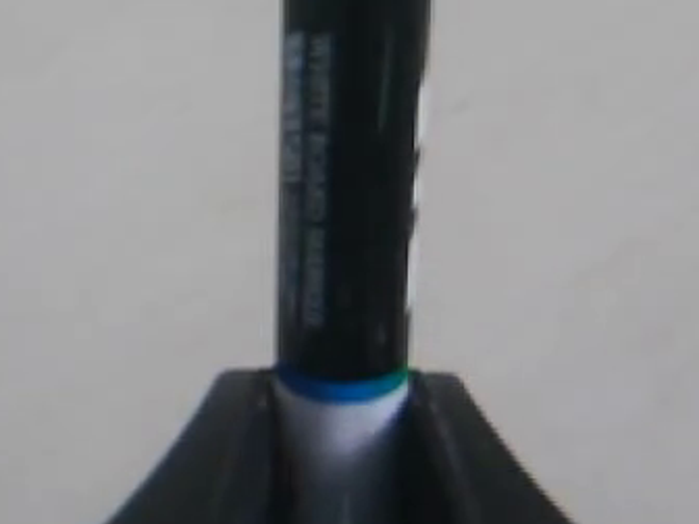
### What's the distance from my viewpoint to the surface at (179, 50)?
19.6 centimeters

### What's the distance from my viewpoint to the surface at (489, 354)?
20.7 centimeters

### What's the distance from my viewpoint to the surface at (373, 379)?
9.8 centimeters

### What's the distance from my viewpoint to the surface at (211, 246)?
20.4 centimeters

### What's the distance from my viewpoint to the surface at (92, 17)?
19.5 centimeters

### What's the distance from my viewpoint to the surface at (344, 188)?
8.9 centimeters

